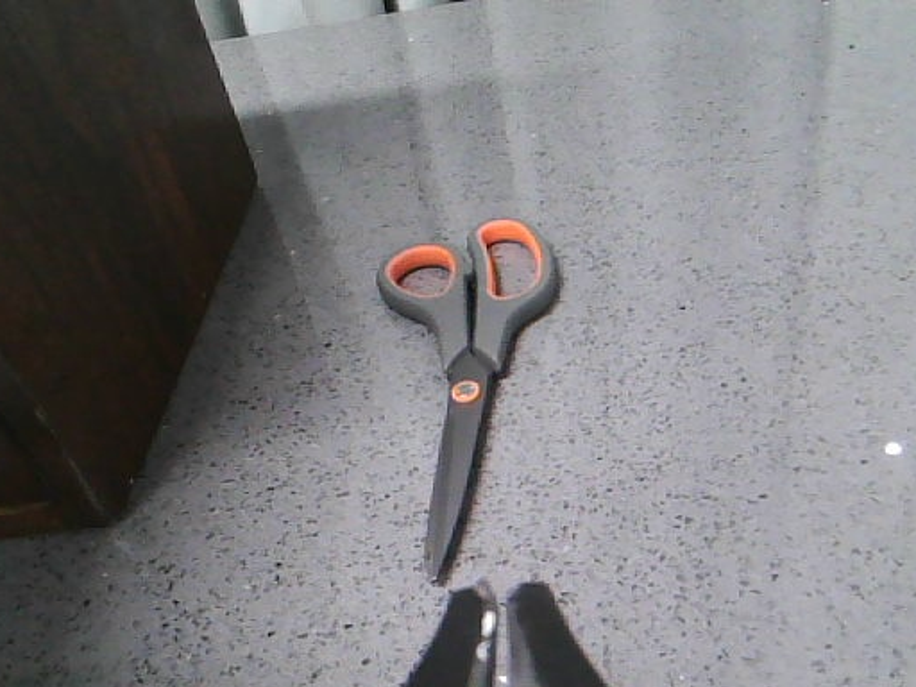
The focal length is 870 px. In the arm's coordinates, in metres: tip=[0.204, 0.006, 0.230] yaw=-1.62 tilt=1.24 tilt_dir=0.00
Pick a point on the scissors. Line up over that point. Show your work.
Scissors: pixel (466, 358)
Spot straight below the gripper: below the image
Gap right in the image ≈ -0.026 m
Gap up in the image ≈ 0.203 m
Image right, in the arm's axes = (cos(yaw), sin(yaw)) = (cos(-1.62), sin(-1.62)) = (-0.049, -0.999)
Image up, in the arm's axes = (-sin(yaw), cos(yaw)) = (0.999, -0.049)
Move = gap right × image right + gap up × image up = -0.026 × (-0.049, -0.999) + 0.203 × (0.999, -0.049) = (0.204, 0.016) m
Target = tip + move = (0.204, 0.006) + (0.204, 0.016) = (0.408, 0.022) m
Distance to move = √(0.204² + 0.016²) = 0.205 m
Lined up already (within 0.02 m)? 0.205 ≥ 0.02, so no
